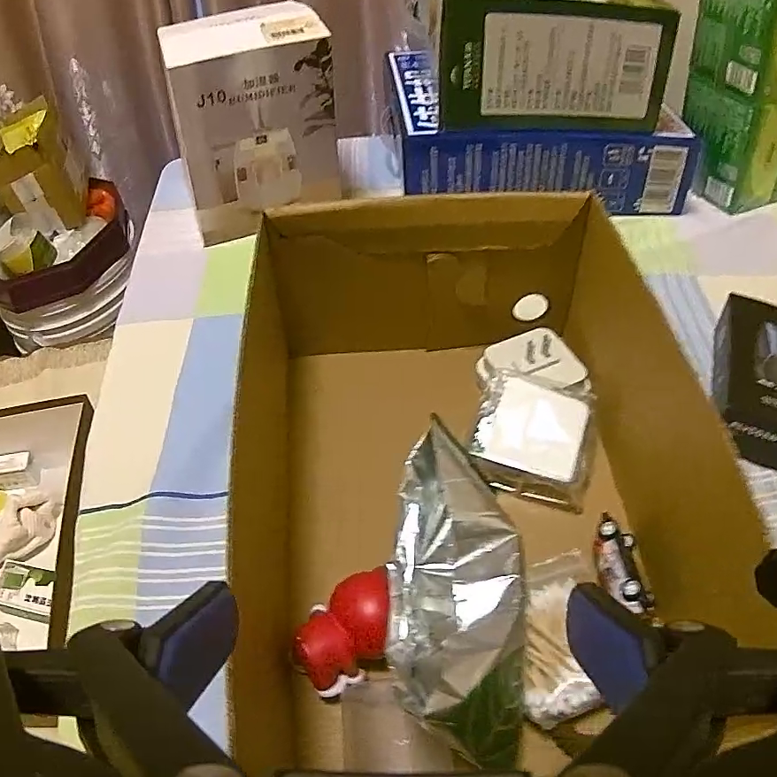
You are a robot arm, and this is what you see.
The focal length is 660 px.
Which object lies further away from the lens, the brown cardboard carton located at (374, 310) or the silver foil pouch? Reply in plain English.
Probably the brown cardboard carton.
Which object lies further away from the lens, the cardboard box located at (630, 170) or the small red figurine located at (344, 633)? Reply in plain English.
Probably the cardboard box.
will need to grip the silver foil pouch, how wide is it
Round it. Reply in plain English.
Approximately 6 centimetres.
